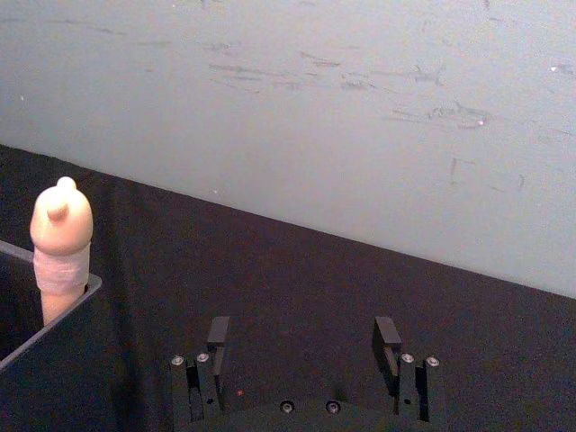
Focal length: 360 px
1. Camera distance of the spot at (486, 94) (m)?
around 0.308 metres
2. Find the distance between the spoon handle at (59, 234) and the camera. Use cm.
around 10.9 centimetres
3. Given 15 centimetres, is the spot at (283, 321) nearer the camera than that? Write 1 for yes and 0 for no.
0
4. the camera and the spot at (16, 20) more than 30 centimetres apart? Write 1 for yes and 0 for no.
1
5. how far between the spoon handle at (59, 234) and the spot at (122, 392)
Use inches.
around 6.5 inches
